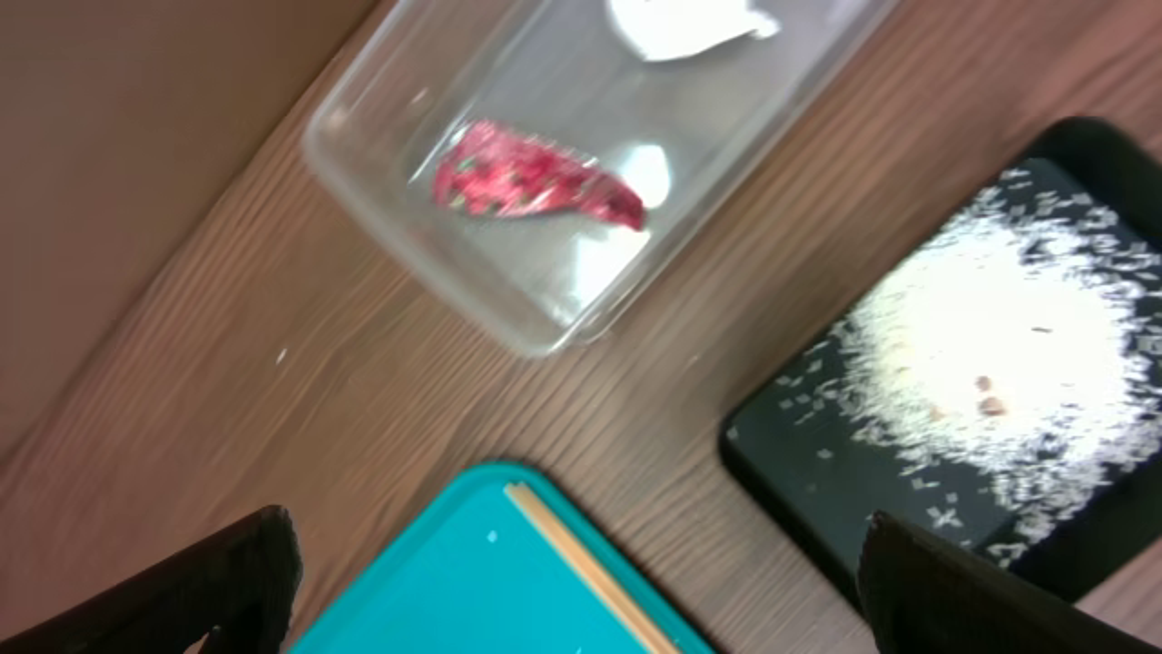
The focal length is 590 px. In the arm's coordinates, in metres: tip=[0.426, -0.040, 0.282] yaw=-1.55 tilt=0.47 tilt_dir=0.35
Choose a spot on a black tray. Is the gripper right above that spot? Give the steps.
Black tray: pixel (821, 498)
Spot straight below the gripper: (650, 386)
Offset right in the picture ≈ 0.104 m
Offset up in the picture ≈ -0.066 m
Picture right, in the arm's axes = (cos(yaw), sin(yaw)) = (cos(-1.55), sin(-1.55)) = (0.021, -1.000)
Picture up, in the arm's axes = (-sin(yaw), cos(yaw)) = (1.000, 0.021)
Move = offset right × picture right + offset up × picture up = 0.104 × (0.021, -1.000) + (-0.066) × (1.000, 0.021) = (-0.064, -0.105) m
New position = tip + move = (0.426, -0.040) + (-0.064, -0.105) = (0.362, -0.145) m
Length of the move = √((-0.064)² + (-0.105)²) = 0.123 m
Lined up (within 0.02 m)? 0.123 ≥ 0.02, so no
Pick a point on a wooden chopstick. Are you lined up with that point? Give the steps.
Wooden chopstick: pixel (603, 584)
Spot straight below the gripper: (650, 386)
Offset right in the picture ≈ -0.030 m
Offset up in the picture ≈ -0.126 m
Picture right, in the arm's axes = (cos(yaw), sin(yaw)) = (cos(-1.55), sin(-1.55)) = (0.021, -1.000)
Picture up, in the arm's axes = (-sin(yaw), cos(yaw)) = (1.000, 0.021)
Move = offset right × picture right + offset up × picture up = -0.030 × (0.021, -1.000) + (-0.126) × (1.000, 0.021) = (-0.127, 0.027) m
New position = tip + move = (0.426, -0.040) + (-0.127, 0.027) = (0.299, -0.013) m
Length of the move = √((-0.127)² + 0.027²) = 0.130 m
Lined up (within 0.02 m)? 0.130 ≥ 0.02, so no
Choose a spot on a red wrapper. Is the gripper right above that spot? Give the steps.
Red wrapper: pixel (511, 175)
Spot straight below the gripper: (650, 386)
Offset right in the picture ≈ -0.086 m
Offset up in the picture ≈ 0.133 m
Picture right, in the arm's axes = (cos(yaw), sin(yaw)) = (cos(-1.55), sin(-1.55)) = (0.021, -1.000)
Picture up, in the arm's axes = (-sin(yaw), cos(yaw)) = (1.000, 0.021)
Move = offset right × picture right + offset up × picture up = -0.086 × (0.021, -1.000) + 0.133 × (1.000, 0.021) = (0.131, 0.089) m
New position = tip + move = (0.426, -0.040) + (0.131, 0.089) = (0.557, 0.049) m
Length of the move = √(0.131² + 0.089²) = 0.158 m
Lined up (within 0.02 m)? 0.158 ≥ 0.02, so no
